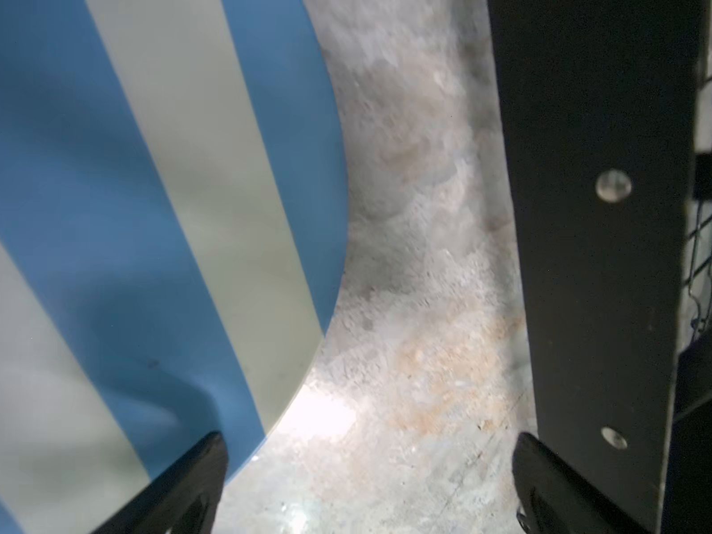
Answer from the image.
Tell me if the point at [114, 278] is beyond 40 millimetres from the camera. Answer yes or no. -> yes
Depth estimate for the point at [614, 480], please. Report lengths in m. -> about 0.116 metres
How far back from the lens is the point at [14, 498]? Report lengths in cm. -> about 8.2 centimetres
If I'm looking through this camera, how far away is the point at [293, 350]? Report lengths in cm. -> about 10.8 centimetres
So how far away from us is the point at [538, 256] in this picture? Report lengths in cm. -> about 11.0 centimetres
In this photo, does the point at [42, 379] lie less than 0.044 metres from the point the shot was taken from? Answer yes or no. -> no
